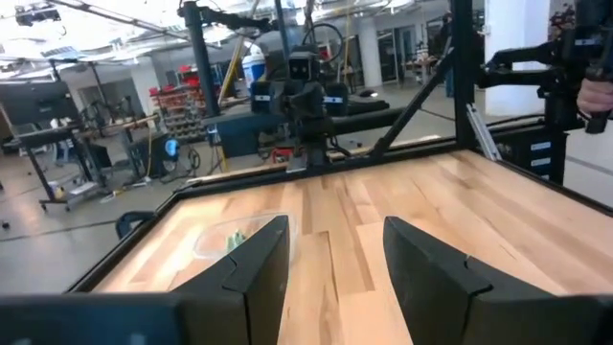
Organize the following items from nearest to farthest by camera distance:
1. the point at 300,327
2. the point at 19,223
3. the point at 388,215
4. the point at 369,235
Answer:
the point at 300,327 → the point at 369,235 → the point at 388,215 → the point at 19,223

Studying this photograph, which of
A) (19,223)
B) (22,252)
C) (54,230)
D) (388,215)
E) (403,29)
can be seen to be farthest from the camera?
(403,29)

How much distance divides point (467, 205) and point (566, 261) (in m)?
0.117

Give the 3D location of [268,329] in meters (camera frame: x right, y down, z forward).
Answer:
(-0.010, 0.038, 0.076)

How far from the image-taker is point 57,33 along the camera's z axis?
10.655 feet

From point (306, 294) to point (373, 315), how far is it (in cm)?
6.7

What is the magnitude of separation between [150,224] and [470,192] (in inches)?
18.51

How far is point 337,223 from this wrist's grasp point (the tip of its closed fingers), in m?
0.291

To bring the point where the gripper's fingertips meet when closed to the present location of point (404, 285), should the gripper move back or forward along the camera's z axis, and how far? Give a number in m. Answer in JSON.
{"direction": "back", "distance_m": 0.022}

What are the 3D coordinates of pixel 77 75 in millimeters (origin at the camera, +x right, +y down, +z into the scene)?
(-2608, -1122, 3446)

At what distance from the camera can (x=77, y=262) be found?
6.219ft

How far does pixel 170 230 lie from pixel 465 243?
0.394 m

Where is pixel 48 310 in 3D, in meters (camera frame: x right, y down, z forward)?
(-0.030, 0.015, 0.035)

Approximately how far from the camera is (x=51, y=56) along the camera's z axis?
3312 millimetres

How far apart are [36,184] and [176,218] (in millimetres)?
4124

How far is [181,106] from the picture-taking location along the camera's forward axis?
134.59 inches

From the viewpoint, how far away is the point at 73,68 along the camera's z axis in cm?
341.1

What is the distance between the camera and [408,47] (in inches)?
132.44

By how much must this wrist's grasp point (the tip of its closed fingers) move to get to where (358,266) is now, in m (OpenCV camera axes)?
(0.041, 0.075, 0.210)

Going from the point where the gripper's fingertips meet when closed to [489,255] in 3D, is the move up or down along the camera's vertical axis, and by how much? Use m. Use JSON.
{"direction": "down", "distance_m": 0.059}

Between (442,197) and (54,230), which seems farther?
(54,230)

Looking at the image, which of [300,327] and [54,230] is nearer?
[300,327]

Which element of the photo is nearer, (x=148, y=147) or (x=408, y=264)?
(x=408, y=264)

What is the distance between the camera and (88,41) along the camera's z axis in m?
3.328

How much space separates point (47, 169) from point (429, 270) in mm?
4566

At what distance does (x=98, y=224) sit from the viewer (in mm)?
2311

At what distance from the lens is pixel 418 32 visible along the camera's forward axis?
3.330 metres
